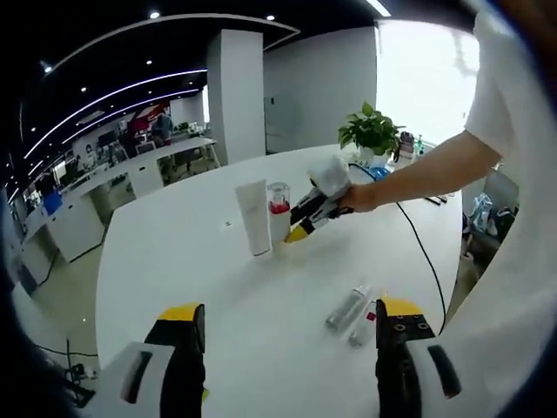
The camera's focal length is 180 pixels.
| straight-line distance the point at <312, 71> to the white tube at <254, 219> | 303 cm |
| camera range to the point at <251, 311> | 30 cm |
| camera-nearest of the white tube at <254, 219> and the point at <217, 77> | the white tube at <254, 219> |
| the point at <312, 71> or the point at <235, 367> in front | the point at <235, 367> |
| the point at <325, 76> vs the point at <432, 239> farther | the point at <325, 76> |
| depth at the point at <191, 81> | 391 cm |
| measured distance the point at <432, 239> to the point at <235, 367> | 60 cm |
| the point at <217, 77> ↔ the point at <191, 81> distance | 366 cm |
